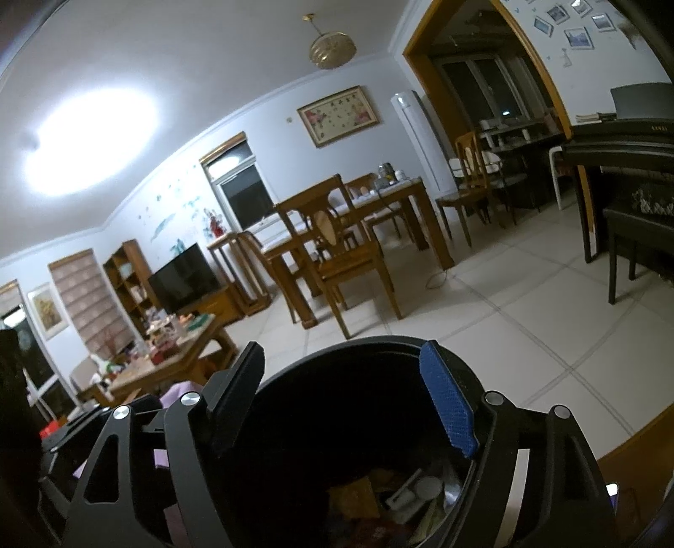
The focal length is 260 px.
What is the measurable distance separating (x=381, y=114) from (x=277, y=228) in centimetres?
224.9

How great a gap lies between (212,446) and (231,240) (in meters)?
3.61

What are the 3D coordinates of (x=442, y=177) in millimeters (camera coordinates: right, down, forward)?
(1337, -1382, 3023)

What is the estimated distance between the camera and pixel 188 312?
332.9 cm

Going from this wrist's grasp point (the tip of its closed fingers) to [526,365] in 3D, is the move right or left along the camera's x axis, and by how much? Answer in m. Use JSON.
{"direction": "right", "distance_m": 0.798}

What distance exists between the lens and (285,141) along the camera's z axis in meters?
3.21

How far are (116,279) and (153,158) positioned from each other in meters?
2.15

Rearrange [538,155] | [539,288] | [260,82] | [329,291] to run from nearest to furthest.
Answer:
[539,288] → [329,291] → [538,155] → [260,82]

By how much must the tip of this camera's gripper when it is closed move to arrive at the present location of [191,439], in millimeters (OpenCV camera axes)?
(-41, 5, -77)

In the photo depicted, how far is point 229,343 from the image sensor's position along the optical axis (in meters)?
2.38

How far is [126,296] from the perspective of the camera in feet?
11.28

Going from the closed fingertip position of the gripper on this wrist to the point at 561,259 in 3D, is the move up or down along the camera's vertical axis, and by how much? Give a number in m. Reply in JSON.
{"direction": "up", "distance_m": 0.202}

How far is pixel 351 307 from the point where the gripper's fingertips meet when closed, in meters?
2.07

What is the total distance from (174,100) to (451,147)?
361.6cm

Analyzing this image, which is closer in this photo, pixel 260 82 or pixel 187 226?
pixel 260 82

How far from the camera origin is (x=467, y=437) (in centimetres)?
6.2

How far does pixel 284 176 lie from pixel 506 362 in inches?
134.62

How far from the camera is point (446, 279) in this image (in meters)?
1.88

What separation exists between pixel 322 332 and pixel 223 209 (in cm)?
259.0

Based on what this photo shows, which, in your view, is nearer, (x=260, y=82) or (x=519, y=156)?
(x=519, y=156)

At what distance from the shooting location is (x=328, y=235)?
5.115 ft

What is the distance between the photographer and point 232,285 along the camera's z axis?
3.35 meters

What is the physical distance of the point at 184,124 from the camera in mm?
2562

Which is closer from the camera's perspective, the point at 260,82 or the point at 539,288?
the point at 539,288

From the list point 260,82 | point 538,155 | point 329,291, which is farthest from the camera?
point 260,82

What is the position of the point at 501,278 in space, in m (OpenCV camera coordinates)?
(1.092, -0.037, 1.532)

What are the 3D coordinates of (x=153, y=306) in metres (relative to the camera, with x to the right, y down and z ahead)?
(-3.128, 0.383, 3.566)
